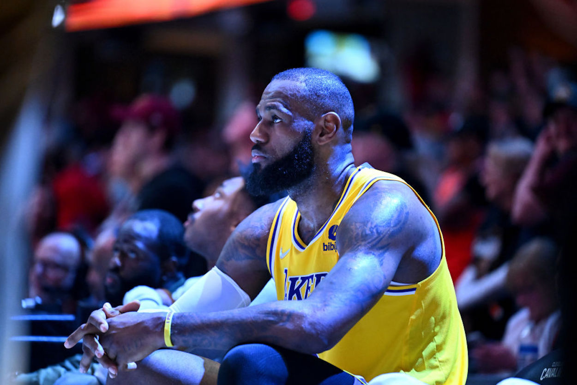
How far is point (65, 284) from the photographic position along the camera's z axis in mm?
7687

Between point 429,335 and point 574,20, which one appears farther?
point 574,20

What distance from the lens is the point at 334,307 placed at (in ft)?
13.1

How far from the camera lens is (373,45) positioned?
82.0 ft

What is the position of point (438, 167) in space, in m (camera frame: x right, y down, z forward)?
(1.44, -0.24, 13.36)

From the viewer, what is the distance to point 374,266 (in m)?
4.18

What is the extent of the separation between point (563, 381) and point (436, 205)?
6.58 m

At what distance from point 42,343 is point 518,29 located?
14.5 m

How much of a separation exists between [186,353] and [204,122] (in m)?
17.8

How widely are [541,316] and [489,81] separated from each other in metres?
10.5

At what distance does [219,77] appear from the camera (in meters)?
25.8

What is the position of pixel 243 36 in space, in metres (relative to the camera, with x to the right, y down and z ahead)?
(-0.80, -2.78, 24.81)

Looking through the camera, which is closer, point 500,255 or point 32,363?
point 32,363

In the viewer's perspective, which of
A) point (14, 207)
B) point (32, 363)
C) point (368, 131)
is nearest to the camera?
point (14, 207)

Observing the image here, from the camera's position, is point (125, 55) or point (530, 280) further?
point (125, 55)

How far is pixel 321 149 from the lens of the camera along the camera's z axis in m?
4.95

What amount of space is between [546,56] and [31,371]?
1140 cm

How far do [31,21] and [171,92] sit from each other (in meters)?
23.7

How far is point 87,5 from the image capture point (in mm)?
16484

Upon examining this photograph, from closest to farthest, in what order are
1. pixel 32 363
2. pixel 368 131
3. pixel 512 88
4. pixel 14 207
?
pixel 14 207 → pixel 32 363 → pixel 368 131 → pixel 512 88

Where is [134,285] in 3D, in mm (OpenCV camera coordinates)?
(-687, 413, 6203)

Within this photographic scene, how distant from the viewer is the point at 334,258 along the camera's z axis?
466cm

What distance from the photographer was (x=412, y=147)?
32.0 feet
